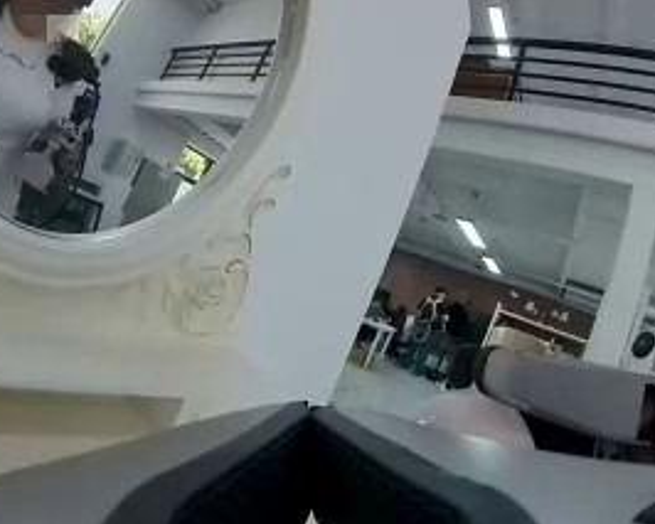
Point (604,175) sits 224.2 centimeters from the camera.
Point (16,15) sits 25.3 centimeters from the camera.
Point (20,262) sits 31.8 centimeters from the camera.
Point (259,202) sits 57.0 centimeters from the camera.
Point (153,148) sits 43.8 centimeters from the camera.
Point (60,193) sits 36.0 centimeters from the camera.
